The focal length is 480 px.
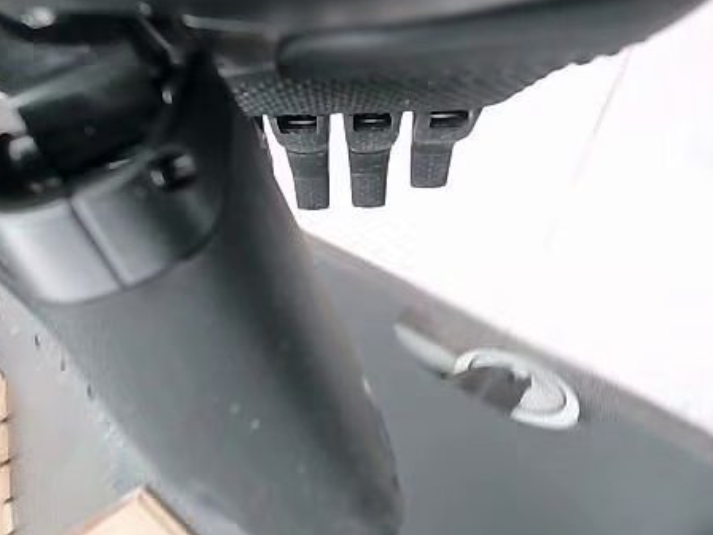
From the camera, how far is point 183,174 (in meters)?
0.048

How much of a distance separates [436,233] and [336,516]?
54.5cm

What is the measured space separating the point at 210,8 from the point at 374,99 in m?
0.036

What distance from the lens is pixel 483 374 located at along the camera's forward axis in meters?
0.559

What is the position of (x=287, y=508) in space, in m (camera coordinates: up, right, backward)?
(-0.037, -0.011, -0.072)

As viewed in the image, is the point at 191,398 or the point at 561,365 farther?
the point at 561,365

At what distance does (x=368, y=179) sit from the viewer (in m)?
0.172

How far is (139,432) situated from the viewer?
6.1 cm

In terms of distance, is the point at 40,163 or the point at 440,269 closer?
the point at 40,163

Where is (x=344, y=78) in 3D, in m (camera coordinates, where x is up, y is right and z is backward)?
(0.026, -0.002, -0.066)

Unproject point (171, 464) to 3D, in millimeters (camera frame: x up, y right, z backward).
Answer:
(-27, -26, -64)

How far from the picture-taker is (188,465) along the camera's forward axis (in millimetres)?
64

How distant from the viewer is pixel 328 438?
7.1 centimetres

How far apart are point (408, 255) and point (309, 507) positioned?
0.568 metres

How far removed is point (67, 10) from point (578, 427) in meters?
0.567

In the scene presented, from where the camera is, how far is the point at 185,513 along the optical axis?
1.114ft

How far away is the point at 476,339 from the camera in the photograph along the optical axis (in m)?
0.612

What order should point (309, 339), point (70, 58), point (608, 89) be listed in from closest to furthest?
point (70, 58)
point (309, 339)
point (608, 89)

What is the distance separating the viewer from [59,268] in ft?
0.153

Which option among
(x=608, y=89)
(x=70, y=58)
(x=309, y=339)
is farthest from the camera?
(x=608, y=89)

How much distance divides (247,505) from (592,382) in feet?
1.850

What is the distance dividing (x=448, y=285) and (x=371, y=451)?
547 millimetres
